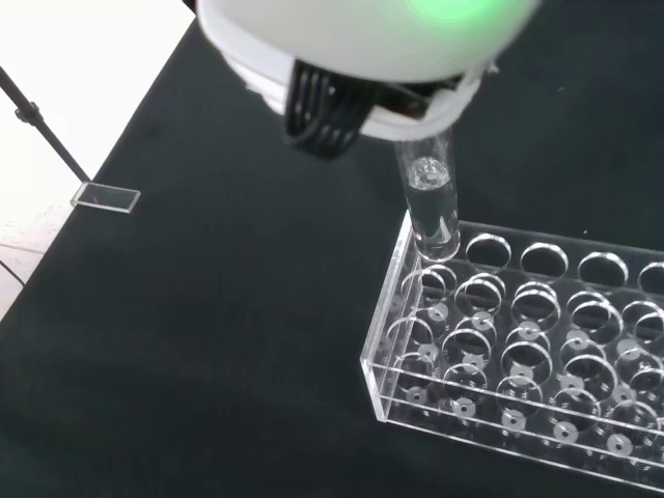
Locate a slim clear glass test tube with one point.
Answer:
(430, 203)

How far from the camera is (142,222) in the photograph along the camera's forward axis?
0.424 metres

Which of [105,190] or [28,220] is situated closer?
[105,190]

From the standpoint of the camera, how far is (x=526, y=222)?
0.378m

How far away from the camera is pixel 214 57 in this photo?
1.673ft

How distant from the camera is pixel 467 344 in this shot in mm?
307

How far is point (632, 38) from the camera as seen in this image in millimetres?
450

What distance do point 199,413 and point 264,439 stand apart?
0.040m

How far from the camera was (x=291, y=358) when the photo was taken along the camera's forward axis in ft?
1.154

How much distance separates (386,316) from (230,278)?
0.462ft

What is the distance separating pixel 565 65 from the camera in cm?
44.5

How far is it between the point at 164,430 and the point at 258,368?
58 millimetres

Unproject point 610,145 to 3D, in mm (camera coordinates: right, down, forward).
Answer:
(172, -65, 400)

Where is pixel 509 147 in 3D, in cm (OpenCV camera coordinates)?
(11.3, -6.6, 41.2)

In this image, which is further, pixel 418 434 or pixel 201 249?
pixel 201 249

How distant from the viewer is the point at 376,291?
36.8 cm

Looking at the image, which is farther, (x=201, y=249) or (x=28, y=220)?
(x=28, y=220)

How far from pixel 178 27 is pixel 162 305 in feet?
5.279
